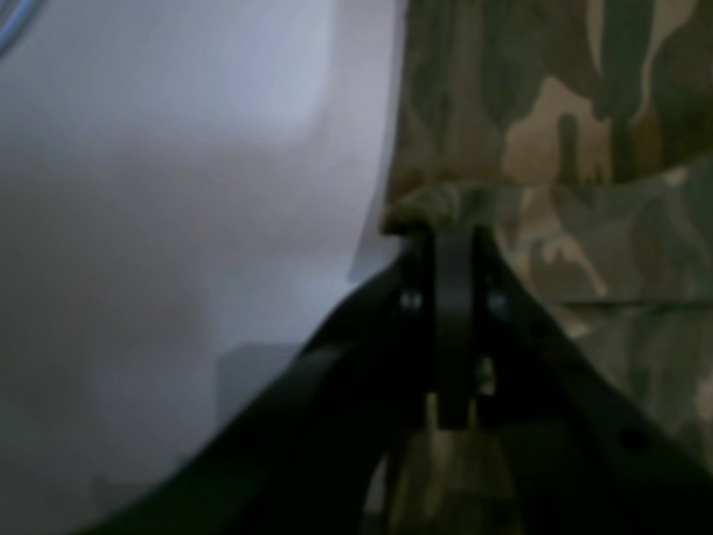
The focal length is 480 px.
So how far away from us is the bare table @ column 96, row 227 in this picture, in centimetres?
Approximately 21.8 centimetres

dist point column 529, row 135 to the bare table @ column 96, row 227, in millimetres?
Approximately 177 millimetres

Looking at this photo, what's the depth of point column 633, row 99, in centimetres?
Approximately 14.1 centimetres

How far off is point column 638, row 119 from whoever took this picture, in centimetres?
Approximately 14.1 centimetres

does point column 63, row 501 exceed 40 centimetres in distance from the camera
No

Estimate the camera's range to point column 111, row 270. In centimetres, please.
Approximately 21.6 centimetres

